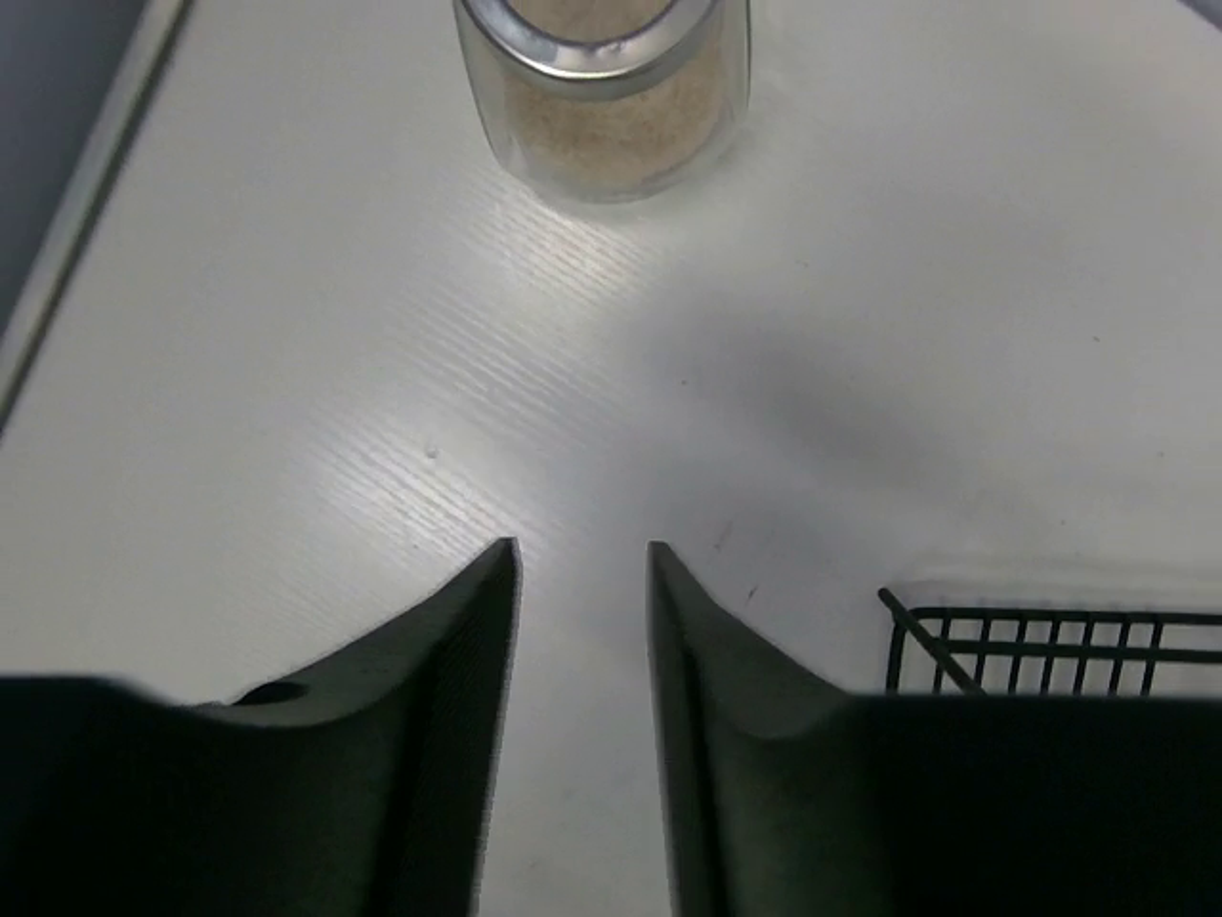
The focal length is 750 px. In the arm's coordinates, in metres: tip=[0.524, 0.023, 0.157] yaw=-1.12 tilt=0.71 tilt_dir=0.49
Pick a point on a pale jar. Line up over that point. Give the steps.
Pale jar: at (602, 98)
Where the gripper would land: (610, 444)
Offset right in the image ≈ 0.000 m
Offset up in the image ≈ 0.102 m
Image right, in the arm's axes = (cos(yaw), sin(yaw)) = (cos(-1.12), sin(-1.12)) = (0.436, -0.900)
Image up, in the arm's axes = (-sin(yaw), cos(yaw)) = (0.900, 0.436)
Move = offset right · image right + offset up · image up = 0.000 · (0.436, -0.900) + 0.102 · (0.900, 0.436) = (0.092, 0.044) m
Target = tip + move = (0.524, 0.023) + (0.092, 0.044) = (0.616, 0.067) m
Distance to move = √(0.092² + 0.044²) = 0.102 m
Lined up before moving (within 0.02 m)? 0.102 ≥ 0.02, so no
